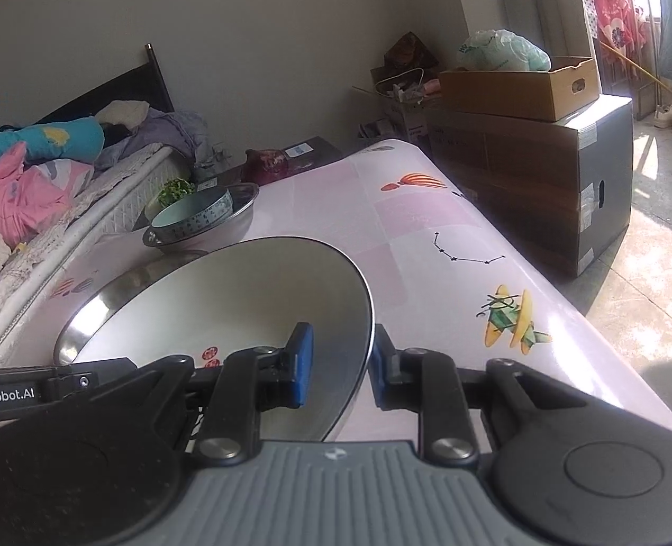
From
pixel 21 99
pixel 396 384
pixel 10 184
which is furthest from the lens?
pixel 21 99

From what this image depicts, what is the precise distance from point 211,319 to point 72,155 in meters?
1.347

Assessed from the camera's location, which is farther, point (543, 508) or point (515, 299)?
point (515, 299)

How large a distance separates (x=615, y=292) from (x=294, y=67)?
1.741 meters

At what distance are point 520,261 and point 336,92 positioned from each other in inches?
72.39

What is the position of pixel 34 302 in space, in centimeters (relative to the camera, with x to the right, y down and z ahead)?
(-60.4, 7.5, 62.3)

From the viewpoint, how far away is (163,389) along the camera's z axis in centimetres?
7.6

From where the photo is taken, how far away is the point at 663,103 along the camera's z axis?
1612 millimetres

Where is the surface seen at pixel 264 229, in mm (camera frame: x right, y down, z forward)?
(-91, -55, 499)

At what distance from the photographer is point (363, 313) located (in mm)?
141

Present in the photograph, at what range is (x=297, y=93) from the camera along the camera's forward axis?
6.163 feet

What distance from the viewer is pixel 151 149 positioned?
140.8 centimetres

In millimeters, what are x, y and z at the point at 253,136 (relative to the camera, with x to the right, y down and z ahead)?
(-434, -713, 1959)

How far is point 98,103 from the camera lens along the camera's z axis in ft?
5.477

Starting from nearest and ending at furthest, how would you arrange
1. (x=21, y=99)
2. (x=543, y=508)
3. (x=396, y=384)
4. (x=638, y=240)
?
(x=543, y=508)
(x=396, y=384)
(x=638, y=240)
(x=21, y=99)

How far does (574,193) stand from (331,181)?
0.612 meters

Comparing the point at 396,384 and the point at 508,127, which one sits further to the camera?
the point at 508,127

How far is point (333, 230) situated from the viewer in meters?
0.437

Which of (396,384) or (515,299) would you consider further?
(515,299)

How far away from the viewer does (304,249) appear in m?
0.182

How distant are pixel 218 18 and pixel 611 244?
1967mm

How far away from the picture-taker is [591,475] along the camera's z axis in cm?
4.5

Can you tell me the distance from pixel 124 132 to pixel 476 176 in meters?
1.568
